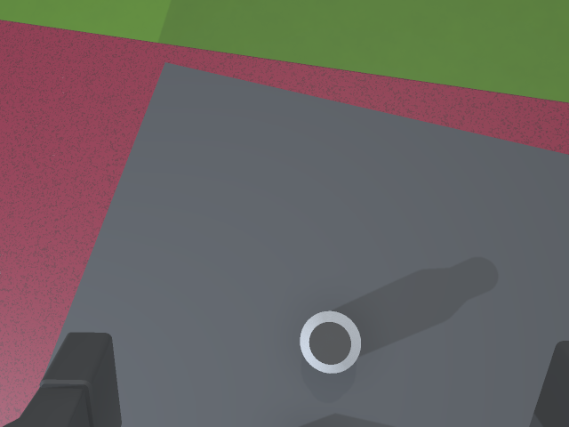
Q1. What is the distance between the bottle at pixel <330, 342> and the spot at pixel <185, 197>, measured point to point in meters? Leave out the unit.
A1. 0.233

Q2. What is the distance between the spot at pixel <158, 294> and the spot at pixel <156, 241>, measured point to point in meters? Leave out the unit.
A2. 0.055

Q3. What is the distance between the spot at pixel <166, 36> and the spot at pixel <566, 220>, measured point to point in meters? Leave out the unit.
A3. 1.177

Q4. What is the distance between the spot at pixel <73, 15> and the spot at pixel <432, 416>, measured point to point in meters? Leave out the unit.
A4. 1.439

